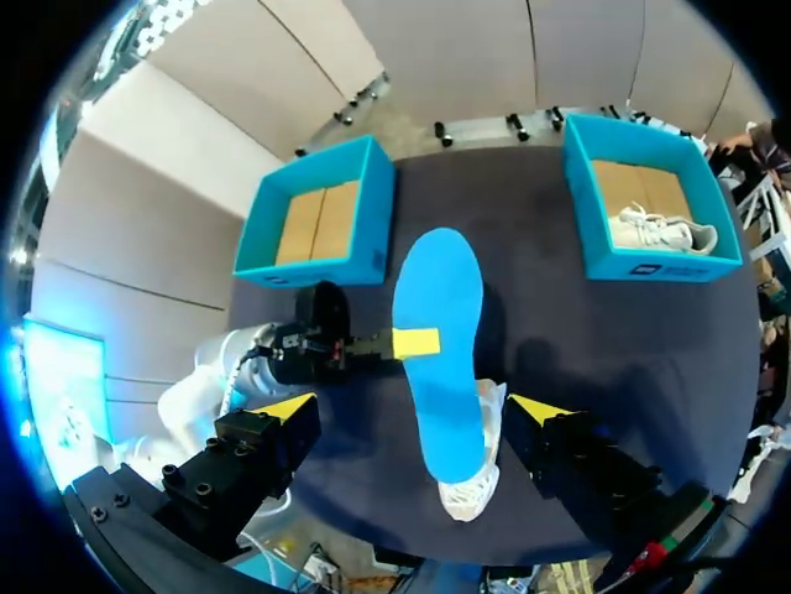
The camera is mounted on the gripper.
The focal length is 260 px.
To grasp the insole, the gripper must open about 2.7 in.
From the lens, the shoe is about 12.5 in away.
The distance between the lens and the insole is 8.8 in.
